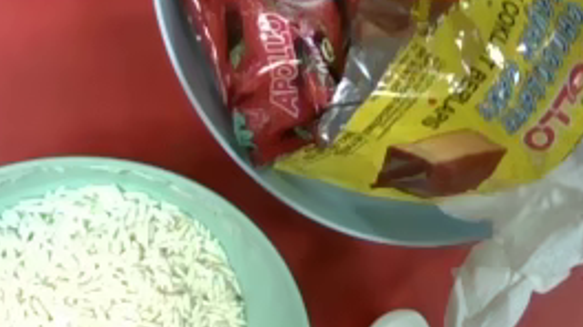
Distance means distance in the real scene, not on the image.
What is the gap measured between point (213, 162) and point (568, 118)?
0.11 metres

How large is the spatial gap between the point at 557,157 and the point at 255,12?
3.82 inches

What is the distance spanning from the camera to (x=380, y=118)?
0.17 metres

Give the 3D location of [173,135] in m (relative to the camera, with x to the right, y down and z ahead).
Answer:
(-0.036, -0.009, 0.232)

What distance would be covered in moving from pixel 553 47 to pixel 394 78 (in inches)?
1.52

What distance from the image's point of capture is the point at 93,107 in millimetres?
225

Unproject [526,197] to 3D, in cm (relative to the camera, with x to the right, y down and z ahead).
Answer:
(7.0, 1.0, 20.6)

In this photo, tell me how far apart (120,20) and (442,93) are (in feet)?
0.35

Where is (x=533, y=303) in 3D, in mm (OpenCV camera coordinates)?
(94, 54, 273)

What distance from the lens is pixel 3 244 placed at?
217 millimetres

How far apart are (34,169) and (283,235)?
0.09 m

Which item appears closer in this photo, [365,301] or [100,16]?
[100,16]

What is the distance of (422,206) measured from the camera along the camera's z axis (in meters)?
0.24

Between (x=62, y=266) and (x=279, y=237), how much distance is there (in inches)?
2.64

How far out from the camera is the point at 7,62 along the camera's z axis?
21.8 centimetres

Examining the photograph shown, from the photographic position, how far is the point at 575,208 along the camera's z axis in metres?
0.20

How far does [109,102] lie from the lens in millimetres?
226

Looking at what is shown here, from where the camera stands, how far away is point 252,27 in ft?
0.71

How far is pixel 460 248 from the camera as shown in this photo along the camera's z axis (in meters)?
0.26
